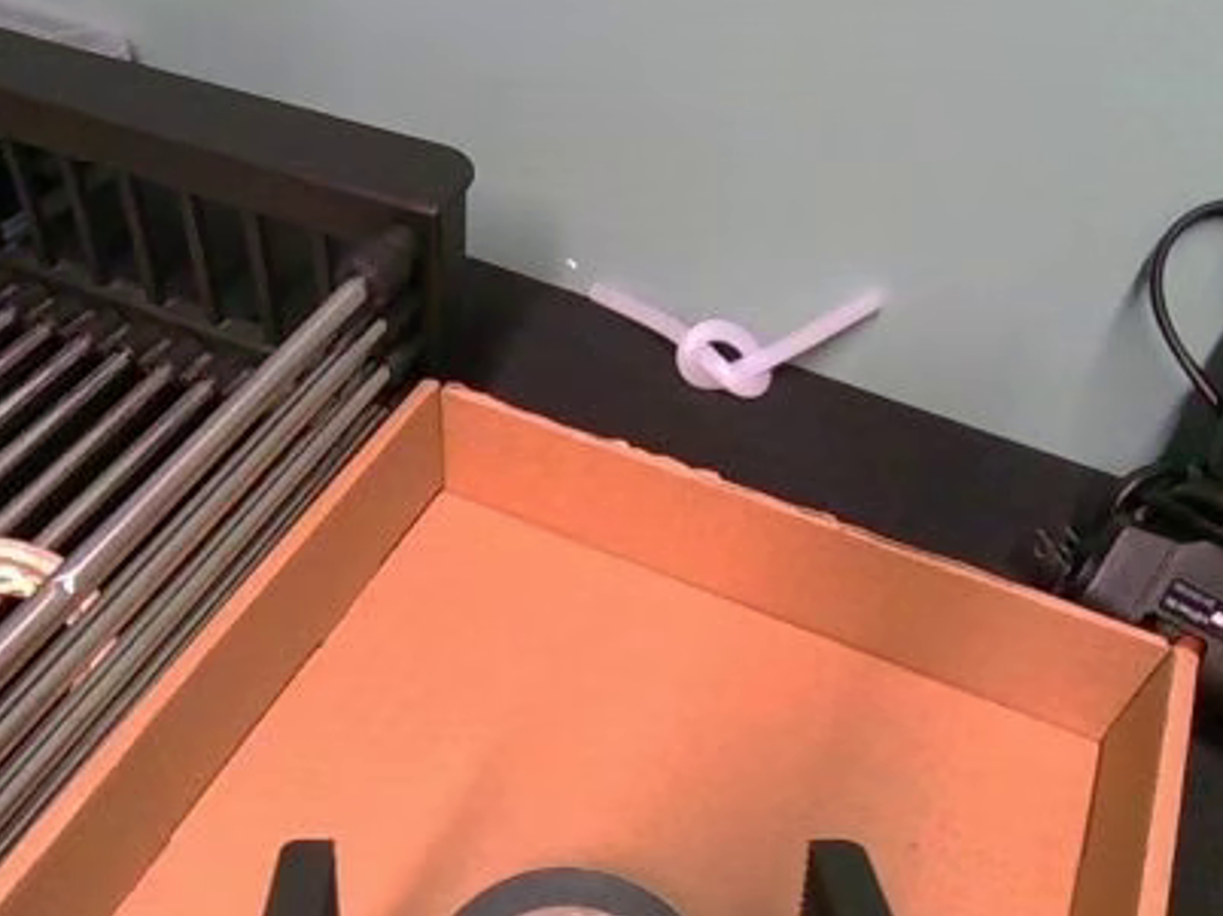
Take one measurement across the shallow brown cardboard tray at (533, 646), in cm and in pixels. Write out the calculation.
Physical size ~ 22.0 cm
Edge pixels: (62, 796), (1176, 814)
Size in pixels = sqrt((1176 - 62)**2 + (814 - 796)**2) = 1114 px
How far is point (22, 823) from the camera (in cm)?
23.3
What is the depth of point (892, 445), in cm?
36.7
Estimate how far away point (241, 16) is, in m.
0.42
